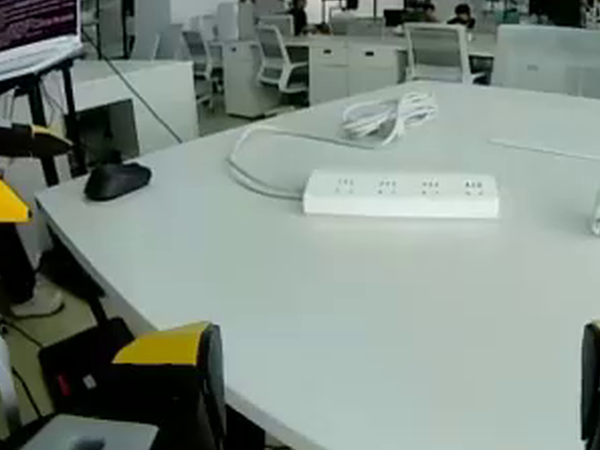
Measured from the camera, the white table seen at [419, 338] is 27.1 centimetres away.
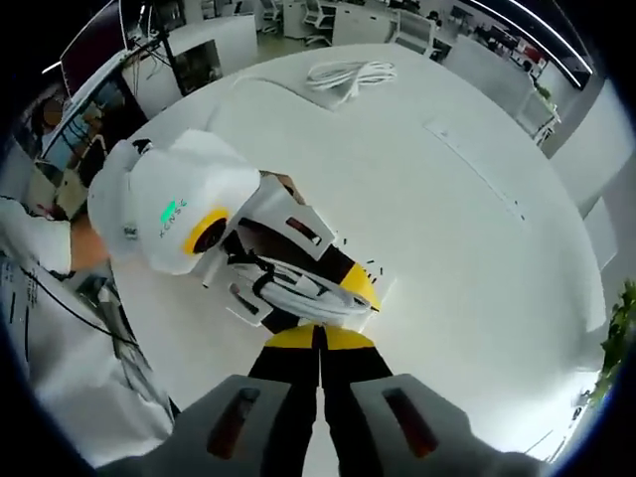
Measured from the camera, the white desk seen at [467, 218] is 25.4 centimetres away.
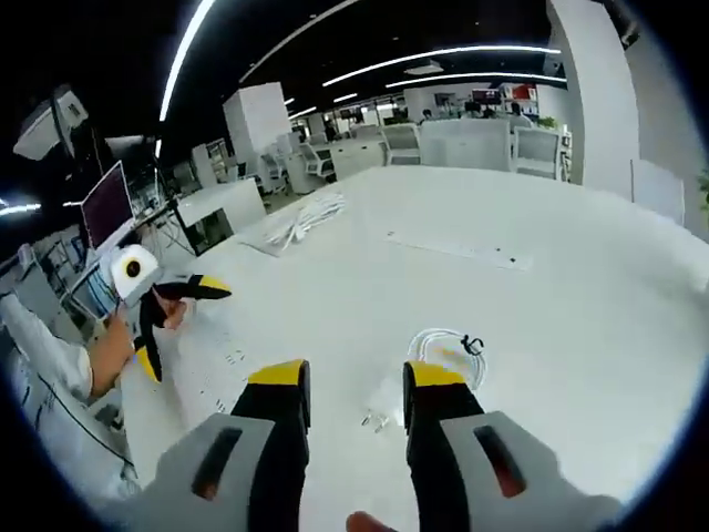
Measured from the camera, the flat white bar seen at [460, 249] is 35.3 centimetres away.
